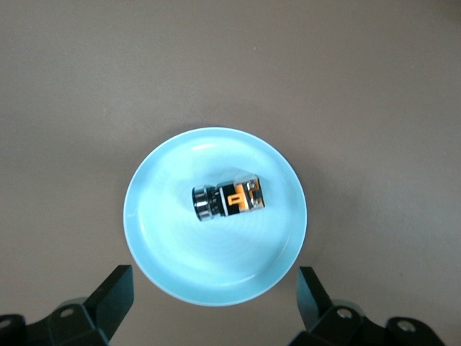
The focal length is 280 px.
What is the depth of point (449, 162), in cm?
29.4
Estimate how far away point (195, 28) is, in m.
0.276
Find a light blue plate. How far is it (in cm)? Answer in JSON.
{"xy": [220, 261], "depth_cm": 29.8}
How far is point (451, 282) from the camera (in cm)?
31.0
